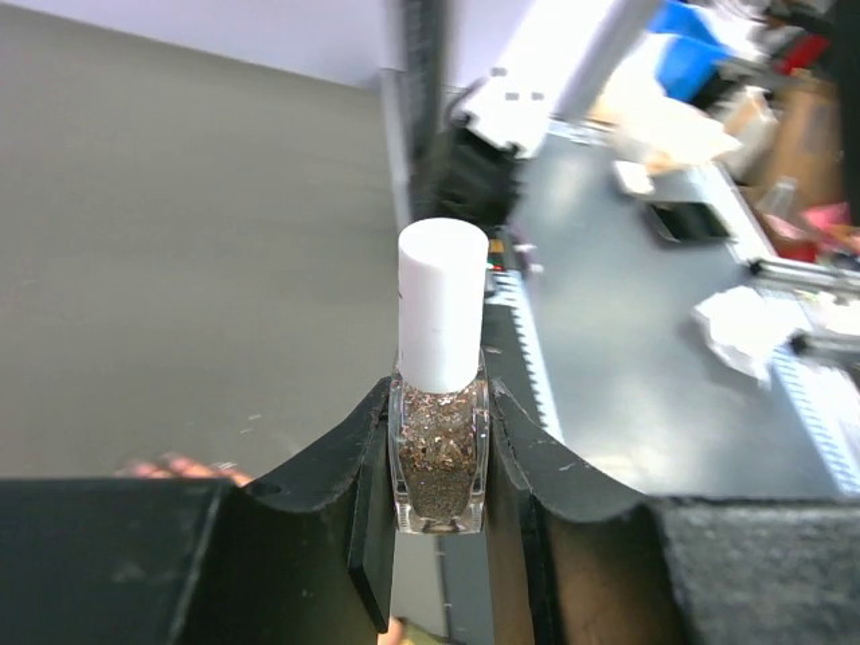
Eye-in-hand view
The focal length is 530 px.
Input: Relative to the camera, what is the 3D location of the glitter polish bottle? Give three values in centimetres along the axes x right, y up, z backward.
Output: (0.1, -1.5, -10.4)
